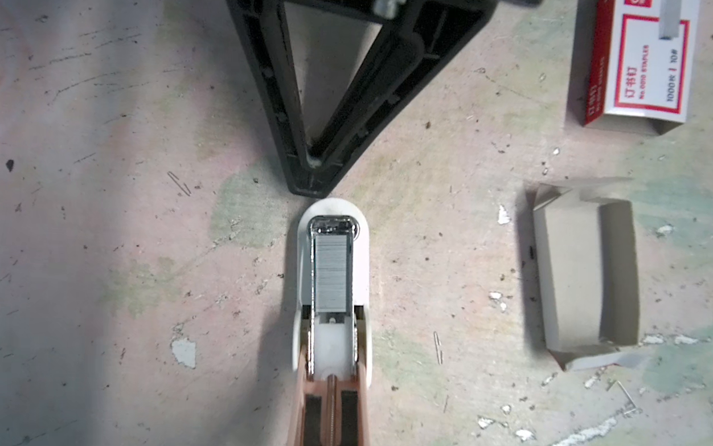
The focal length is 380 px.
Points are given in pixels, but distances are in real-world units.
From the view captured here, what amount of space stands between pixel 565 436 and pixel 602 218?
0.082 m

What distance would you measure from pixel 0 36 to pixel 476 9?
187 mm

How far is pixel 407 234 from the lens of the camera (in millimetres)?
157

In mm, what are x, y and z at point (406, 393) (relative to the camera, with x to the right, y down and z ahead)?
(20, 65, 150)

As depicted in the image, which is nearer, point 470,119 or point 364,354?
point 364,354

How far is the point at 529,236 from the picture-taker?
16.0 centimetres

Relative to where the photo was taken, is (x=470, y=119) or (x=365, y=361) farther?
(x=470, y=119)

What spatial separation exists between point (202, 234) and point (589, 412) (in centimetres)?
16.9

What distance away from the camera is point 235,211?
0.154m

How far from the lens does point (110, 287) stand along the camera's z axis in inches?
5.81

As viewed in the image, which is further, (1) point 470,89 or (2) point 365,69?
(1) point 470,89

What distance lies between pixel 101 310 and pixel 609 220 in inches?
8.07

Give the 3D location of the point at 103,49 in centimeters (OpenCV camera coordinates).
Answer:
(-10.4, -6.6, 15.8)

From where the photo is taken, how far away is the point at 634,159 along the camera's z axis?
0.543 feet

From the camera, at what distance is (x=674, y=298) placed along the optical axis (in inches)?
6.32

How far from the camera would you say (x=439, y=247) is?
157 millimetres

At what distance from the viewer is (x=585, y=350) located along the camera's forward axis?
15.0 centimetres

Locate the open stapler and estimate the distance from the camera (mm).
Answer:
(358, 277), 144 mm
